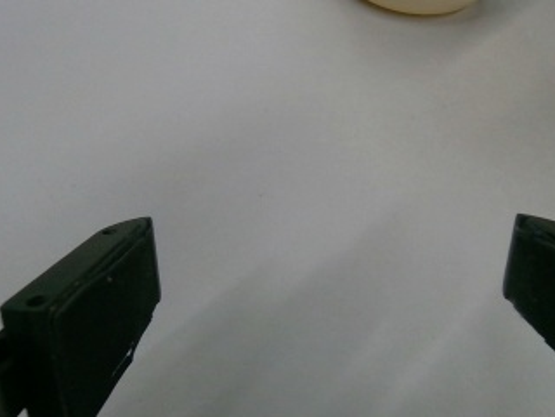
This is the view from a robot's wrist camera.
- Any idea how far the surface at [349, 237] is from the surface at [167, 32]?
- 0.154m
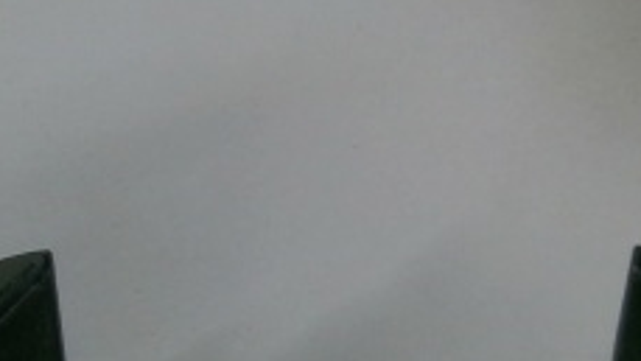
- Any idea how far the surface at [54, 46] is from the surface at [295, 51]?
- 0.071m
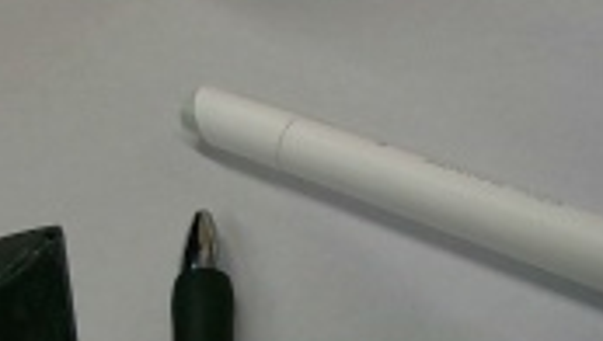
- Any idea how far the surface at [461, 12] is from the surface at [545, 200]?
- 0.064m
